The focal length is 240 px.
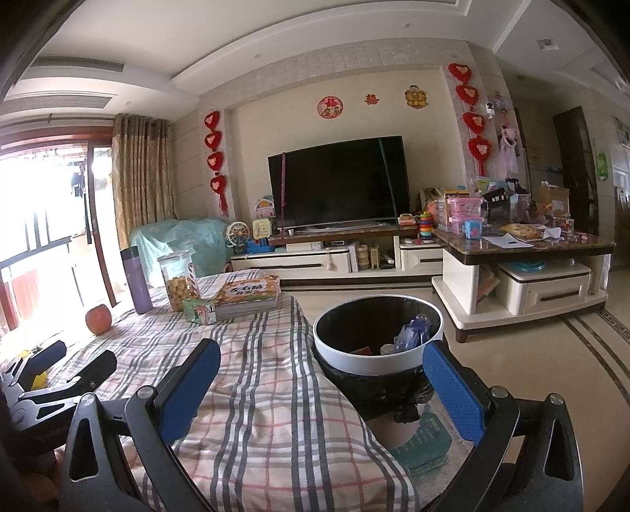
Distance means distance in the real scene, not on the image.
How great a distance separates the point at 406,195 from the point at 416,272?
0.603 meters

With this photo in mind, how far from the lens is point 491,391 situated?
0.200ft

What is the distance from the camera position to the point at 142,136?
6.181 ft

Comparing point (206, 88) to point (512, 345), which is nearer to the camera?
point (512, 345)

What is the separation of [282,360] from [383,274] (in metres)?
1.593

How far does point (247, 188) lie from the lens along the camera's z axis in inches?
92.11

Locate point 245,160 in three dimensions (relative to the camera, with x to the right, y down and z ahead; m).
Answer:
(-0.766, -1.142, 2.256)

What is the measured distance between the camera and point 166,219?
2477 millimetres

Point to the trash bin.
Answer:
(377, 354)

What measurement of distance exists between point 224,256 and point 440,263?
1857 mm

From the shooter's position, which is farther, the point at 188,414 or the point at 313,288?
the point at 313,288

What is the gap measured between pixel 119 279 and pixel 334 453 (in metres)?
2.951

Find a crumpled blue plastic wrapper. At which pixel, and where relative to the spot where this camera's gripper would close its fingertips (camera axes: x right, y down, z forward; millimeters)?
(412, 330), offset (127, 48, 185)

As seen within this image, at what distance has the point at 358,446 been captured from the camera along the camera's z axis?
179mm

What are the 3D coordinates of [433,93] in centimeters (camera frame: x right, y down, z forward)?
(102.5, -159.0, 156.7)

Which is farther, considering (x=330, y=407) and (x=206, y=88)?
(x=206, y=88)

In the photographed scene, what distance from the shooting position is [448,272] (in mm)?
1300

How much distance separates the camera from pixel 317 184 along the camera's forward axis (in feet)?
6.370

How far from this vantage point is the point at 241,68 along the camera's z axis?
170.4cm
